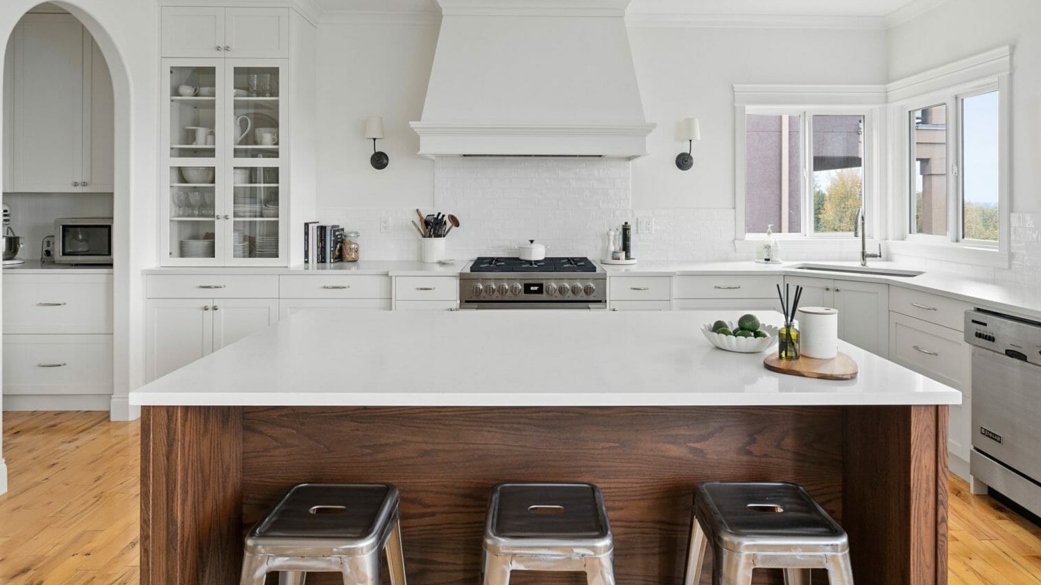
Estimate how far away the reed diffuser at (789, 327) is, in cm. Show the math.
Opposite edges: (788, 284), (788, 360)
Real span ≈ 19.5 cm
Span in the image = 360 - 284 = 76 px
Focal length ≈ 700 px
Distance from the camera = focal length × real span / span in the image = 700 × 19.5 / 76 = 179.6 cm
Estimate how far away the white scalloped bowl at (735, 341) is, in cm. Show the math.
Opposite edges: (704, 336), (776, 336)
Real span ≈ 20.1 cm
Span in the image = 776 - 704 = 72 px
Distance from the camera = focal length × real span / span in the image = 700 × 20.1 / 72 = 195.4 cm
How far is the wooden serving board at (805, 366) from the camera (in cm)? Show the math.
Opposite edges: (764, 366), (857, 366)
Real span ≈ 22.7 cm
Span in the image = 857 - 764 = 93 px
Distance from the camera = focal length × real span / span in the image = 700 × 22.7 / 93 = 170.9 cm
